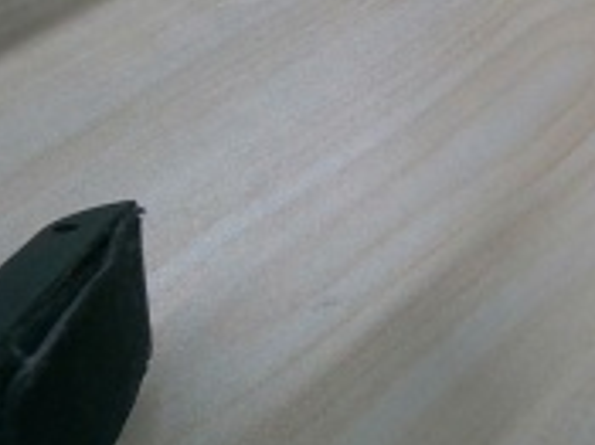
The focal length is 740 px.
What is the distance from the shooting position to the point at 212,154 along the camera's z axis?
13.2cm

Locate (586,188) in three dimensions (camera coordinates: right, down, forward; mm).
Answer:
(57, -7, 141)

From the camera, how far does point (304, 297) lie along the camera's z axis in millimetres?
124

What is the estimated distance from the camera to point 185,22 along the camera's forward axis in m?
0.144

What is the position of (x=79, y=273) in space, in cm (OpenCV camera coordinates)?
(-2.2, 0.5, 7.8)

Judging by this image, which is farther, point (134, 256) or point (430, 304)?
point (430, 304)

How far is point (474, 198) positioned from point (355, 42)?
0.133ft

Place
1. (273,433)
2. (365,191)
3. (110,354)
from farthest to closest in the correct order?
1. (365,191)
2. (273,433)
3. (110,354)

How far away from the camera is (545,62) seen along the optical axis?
0.154 metres

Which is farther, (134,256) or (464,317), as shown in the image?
(464,317)

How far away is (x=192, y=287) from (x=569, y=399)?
6.6 centimetres

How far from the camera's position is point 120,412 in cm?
8.8

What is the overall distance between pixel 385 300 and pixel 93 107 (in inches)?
2.42

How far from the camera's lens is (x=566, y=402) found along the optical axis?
4.80 inches

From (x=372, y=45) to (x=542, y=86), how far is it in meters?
0.037

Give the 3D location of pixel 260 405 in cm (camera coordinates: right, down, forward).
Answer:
(-0.5, 2.8, 11.5)

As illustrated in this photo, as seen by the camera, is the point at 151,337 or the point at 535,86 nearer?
the point at 151,337

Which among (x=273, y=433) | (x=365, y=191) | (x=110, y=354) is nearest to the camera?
(x=110, y=354)

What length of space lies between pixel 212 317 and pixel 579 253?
6.8 centimetres

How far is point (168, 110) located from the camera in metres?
0.135

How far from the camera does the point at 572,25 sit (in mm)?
160

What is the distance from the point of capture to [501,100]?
14.7 cm
